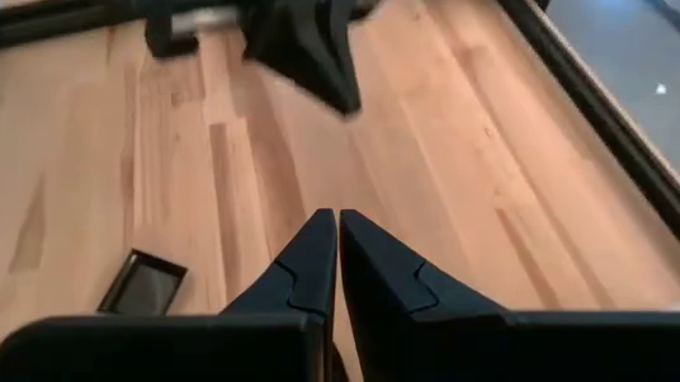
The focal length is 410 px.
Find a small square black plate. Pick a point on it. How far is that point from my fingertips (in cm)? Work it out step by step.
Where the fingertips would meet: pixel (342, 224), depth ≈ 10.9 cm
Small square black plate: pixel (146, 284), depth ≈ 37.8 cm
Forward = object depth − fingertip depth = 37.8 − 10.9 = 26.9 cm
Right of the fingertips ≈ -15.5 cm
Down from the fingertips ≈ 10.3 cm
Distance = √(forward² + right² + down²) = √(26.9² + (-15.5)² + 10.3²) = 32.7 cm
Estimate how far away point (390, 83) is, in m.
0.495
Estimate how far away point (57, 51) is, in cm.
57.8
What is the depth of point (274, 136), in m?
0.466
